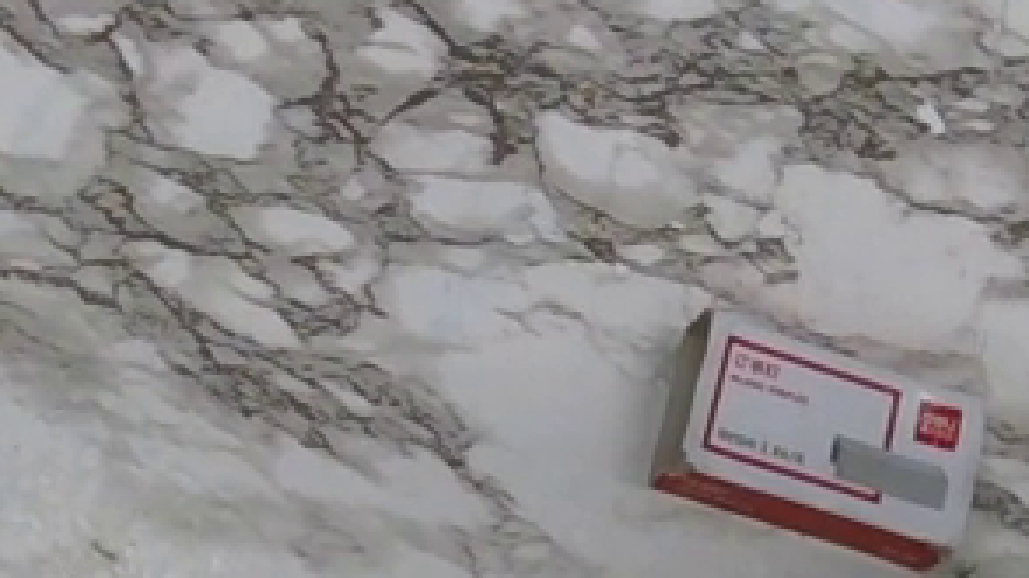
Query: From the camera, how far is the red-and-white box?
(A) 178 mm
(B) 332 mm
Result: (B) 332 mm
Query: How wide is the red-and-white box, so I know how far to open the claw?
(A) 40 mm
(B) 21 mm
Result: (A) 40 mm
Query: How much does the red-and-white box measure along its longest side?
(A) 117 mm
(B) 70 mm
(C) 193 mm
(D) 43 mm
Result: (B) 70 mm
